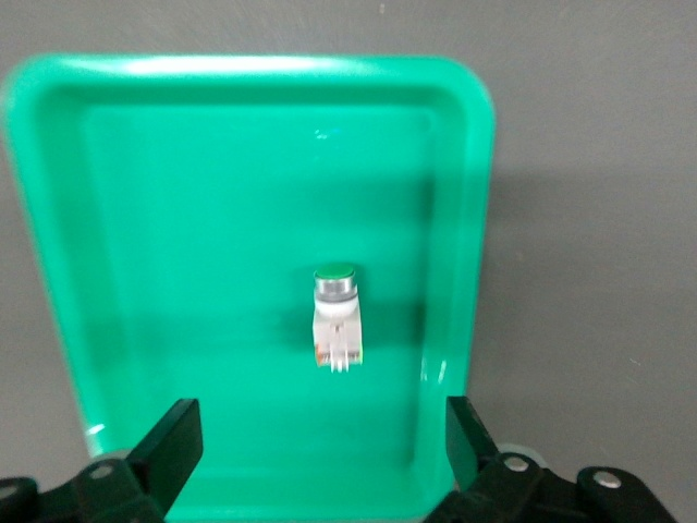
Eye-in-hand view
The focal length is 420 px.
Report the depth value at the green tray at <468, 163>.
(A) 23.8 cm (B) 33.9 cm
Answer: A
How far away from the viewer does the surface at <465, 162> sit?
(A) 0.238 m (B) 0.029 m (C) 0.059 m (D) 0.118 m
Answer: A
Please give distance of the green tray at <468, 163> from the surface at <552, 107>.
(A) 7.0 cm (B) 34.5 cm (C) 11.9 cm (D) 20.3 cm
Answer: A
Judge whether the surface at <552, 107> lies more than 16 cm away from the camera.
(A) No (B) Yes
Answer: B
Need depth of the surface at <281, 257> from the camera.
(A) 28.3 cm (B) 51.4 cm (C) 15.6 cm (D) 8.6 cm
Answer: A
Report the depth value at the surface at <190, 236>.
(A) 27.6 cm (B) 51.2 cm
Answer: A
